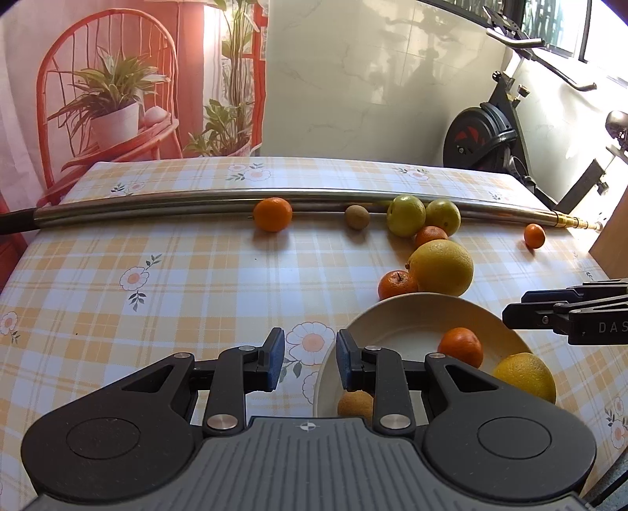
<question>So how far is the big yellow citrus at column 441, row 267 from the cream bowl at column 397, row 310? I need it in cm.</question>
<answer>5.6</answer>
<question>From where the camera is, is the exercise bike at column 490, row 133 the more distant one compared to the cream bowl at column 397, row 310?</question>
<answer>yes</answer>
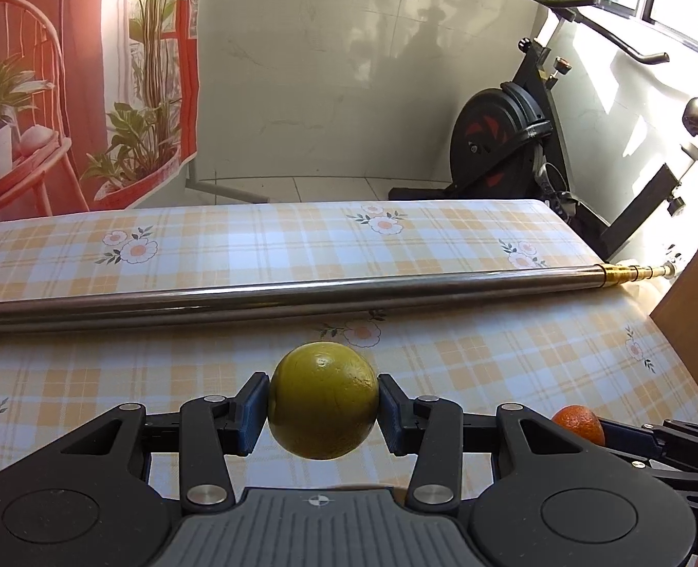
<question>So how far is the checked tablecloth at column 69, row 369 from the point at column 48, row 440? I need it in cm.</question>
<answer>6.1</answer>
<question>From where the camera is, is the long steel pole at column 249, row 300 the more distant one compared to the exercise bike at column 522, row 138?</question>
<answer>no</answer>
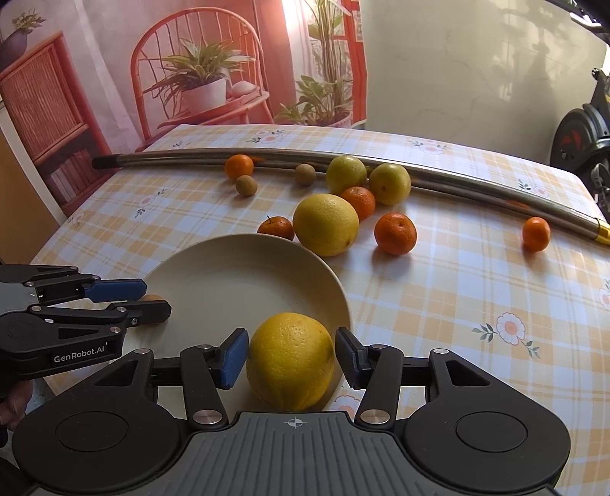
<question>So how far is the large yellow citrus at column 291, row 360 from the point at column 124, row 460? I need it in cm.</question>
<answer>9.1</answer>
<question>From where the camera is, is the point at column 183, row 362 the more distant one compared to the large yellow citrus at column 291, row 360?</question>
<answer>no</answer>
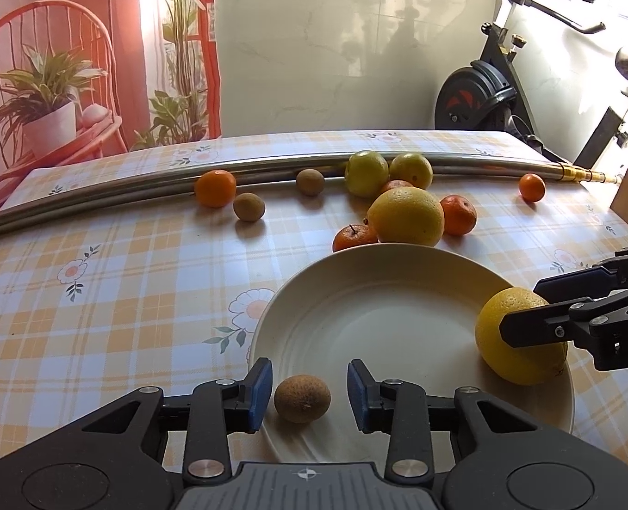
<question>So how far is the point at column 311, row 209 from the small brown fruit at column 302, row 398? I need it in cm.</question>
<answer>20.8</answer>
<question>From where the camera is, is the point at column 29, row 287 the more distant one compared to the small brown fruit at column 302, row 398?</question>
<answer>yes</answer>
